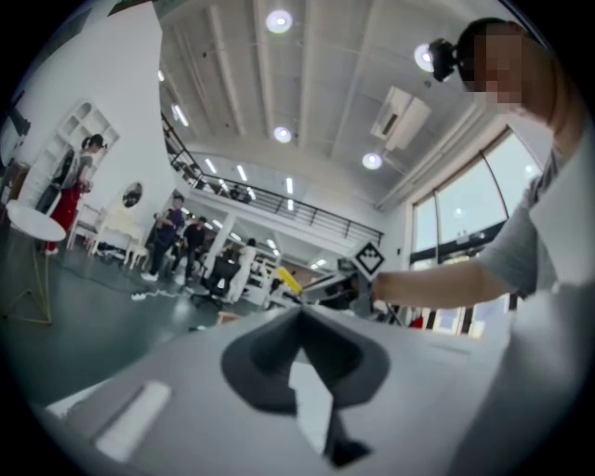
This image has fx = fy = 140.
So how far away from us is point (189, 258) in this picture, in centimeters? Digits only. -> 287.6
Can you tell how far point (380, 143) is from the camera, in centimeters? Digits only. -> 362.7
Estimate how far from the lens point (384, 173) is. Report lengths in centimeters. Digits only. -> 448.6
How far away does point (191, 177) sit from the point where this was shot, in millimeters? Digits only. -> 4502
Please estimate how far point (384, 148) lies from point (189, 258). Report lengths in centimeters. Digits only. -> 603.5
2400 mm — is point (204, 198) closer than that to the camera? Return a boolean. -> false
